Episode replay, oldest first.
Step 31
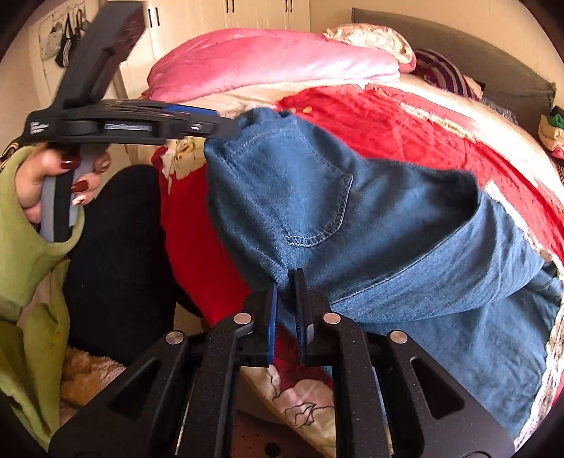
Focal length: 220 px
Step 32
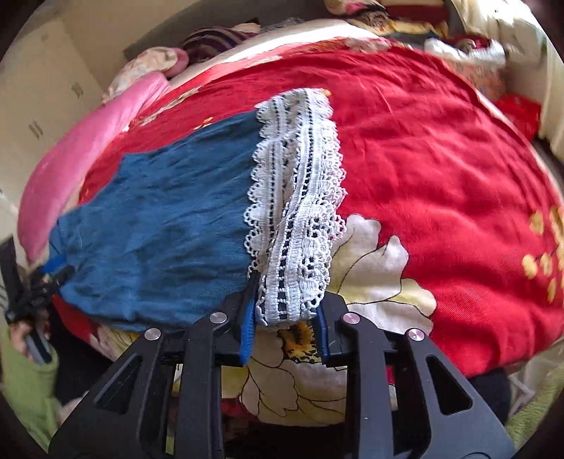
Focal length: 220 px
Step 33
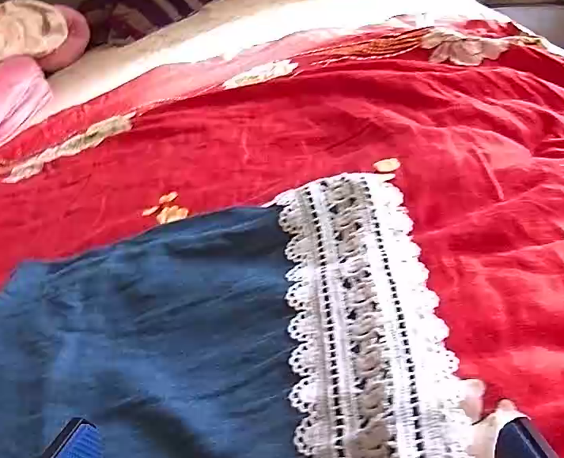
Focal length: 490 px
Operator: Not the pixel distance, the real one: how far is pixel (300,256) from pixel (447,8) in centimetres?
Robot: 66.7 cm
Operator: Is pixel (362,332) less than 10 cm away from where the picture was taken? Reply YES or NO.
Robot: NO
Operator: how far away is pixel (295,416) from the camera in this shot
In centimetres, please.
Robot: 18.6 cm
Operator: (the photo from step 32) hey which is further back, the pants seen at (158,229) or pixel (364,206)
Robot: the pants seen at (158,229)
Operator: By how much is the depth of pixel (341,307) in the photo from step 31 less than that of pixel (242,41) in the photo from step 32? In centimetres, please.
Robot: 99.5 cm
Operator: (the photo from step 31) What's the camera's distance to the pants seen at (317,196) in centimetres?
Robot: 16.9 cm
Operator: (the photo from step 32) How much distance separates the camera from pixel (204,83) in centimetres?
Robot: 48.9 cm
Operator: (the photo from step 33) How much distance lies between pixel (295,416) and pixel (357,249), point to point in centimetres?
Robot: 9.4 cm
